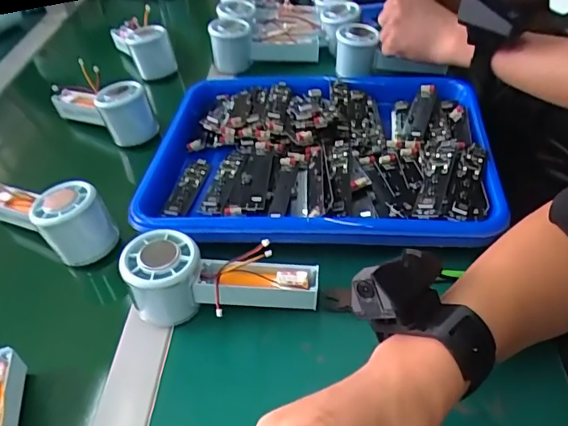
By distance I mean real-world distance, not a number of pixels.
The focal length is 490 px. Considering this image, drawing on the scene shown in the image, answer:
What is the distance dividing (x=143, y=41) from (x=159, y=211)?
1.099 ft

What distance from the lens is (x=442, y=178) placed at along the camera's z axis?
436 millimetres

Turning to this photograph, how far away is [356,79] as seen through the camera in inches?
22.94

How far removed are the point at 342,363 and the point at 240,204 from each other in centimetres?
17.7

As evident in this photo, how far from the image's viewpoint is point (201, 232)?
0.430 meters

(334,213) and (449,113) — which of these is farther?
(449,113)

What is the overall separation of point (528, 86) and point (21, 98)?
1.027 meters

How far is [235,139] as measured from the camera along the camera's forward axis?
1.730 ft

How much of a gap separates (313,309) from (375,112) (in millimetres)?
253

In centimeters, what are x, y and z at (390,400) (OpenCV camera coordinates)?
(5.2, 9.2, 23.6)

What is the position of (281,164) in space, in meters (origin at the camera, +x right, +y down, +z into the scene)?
(-0.002, -0.049, 0.502)

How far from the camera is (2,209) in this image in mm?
503

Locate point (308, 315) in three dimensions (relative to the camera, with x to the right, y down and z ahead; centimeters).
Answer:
(2.1, 8.3, 40.0)

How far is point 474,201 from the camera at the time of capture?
420 mm

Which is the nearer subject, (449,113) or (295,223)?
(295,223)

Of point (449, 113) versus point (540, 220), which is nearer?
point (540, 220)

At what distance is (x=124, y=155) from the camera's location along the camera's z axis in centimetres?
61.8

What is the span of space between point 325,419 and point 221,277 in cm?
18.8

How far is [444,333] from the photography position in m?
0.271

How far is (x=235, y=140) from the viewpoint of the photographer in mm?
528

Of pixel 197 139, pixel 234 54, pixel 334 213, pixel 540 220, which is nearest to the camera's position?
pixel 540 220

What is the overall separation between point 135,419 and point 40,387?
114 mm

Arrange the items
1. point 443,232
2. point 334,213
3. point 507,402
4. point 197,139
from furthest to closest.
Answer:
point 197,139 → point 334,213 → point 443,232 → point 507,402
